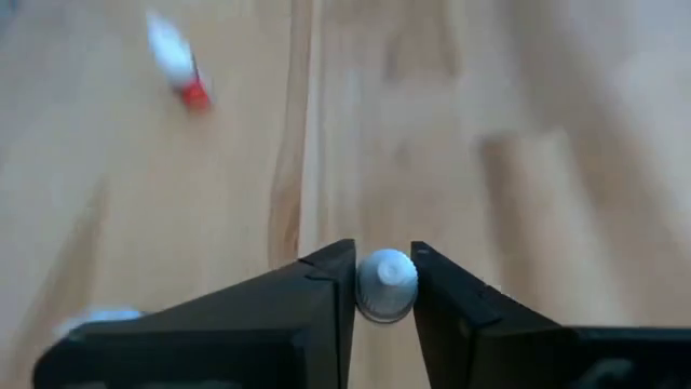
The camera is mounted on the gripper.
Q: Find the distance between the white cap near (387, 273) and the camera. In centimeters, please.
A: 8.4 cm
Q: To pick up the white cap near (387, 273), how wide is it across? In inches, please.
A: 0.6 in
